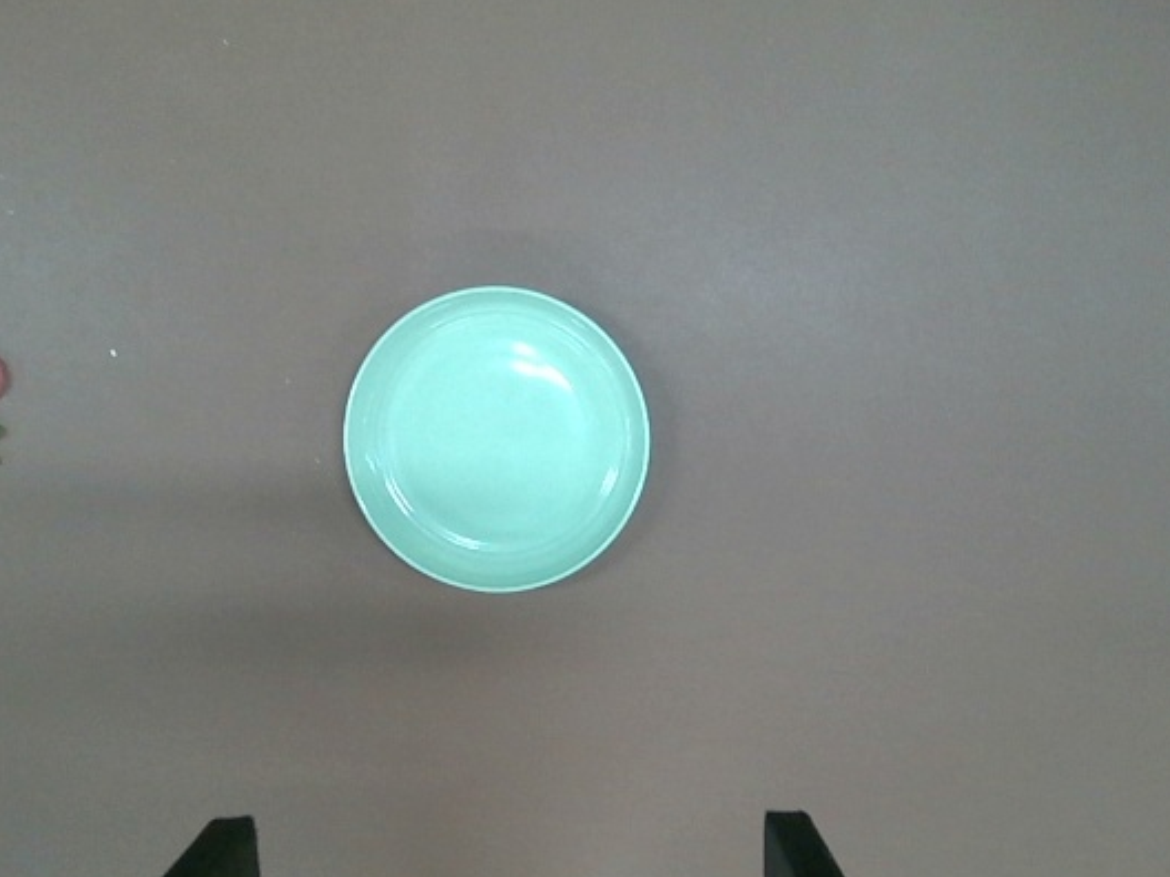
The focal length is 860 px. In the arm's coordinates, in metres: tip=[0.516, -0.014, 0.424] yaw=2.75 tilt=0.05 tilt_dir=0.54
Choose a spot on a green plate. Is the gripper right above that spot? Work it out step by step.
Green plate: pixel (497, 408)
Where the gripper would land: (564, 508)
Gap right in the picture ≈ -0.044 m
Gap up in the picture ≈ 0.067 m
Picture right, in the arm's axes = (cos(yaw), sin(yaw)) = (cos(2.75), sin(2.75)) = (-0.924, 0.382)
Picture up, in the arm's axes = (-sin(yaw), cos(yaw)) = (-0.382, -0.924)
Move = gap right * picture right + gap up * picture up = -0.044 * (-0.924, 0.382) + 0.067 * (-0.382, -0.924) = (0.015, -0.079) m
Goal = tip + move = (0.516, -0.014) + (0.015, -0.079) = (0.531, -0.093) m
Length of the move = sqrt(0.015^2 + (-0.079)^2) = 0.080 m
Lined up (within 0.02 m)? 0.080 >= 0.02, so no
